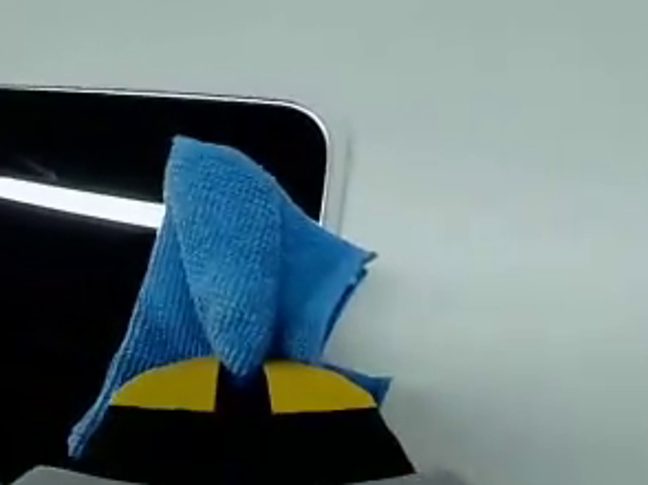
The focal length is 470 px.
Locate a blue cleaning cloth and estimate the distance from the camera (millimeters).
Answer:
[232, 256], 115 millimeters

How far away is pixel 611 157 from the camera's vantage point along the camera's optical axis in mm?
149

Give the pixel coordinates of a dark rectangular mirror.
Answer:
(5, 256)

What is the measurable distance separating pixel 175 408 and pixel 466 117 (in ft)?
0.417

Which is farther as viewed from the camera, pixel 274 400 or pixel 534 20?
pixel 534 20

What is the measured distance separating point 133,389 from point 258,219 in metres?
0.053

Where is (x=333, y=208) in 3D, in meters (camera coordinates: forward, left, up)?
(0.145, -0.003, 0.011)

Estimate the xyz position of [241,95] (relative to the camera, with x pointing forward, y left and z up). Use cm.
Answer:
(15.4, 2.8, 5.1)

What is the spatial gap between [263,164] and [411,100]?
56 millimetres

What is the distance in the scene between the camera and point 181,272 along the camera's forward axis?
0.121 metres

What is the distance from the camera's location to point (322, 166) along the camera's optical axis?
0.143m

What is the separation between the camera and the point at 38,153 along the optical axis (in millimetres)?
148

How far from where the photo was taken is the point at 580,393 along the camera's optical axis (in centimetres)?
13.7

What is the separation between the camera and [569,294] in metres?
0.142

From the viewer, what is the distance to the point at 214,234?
0.380ft

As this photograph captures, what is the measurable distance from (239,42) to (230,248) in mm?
87

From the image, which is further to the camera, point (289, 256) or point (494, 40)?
point (494, 40)

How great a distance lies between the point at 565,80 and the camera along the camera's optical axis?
154 millimetres
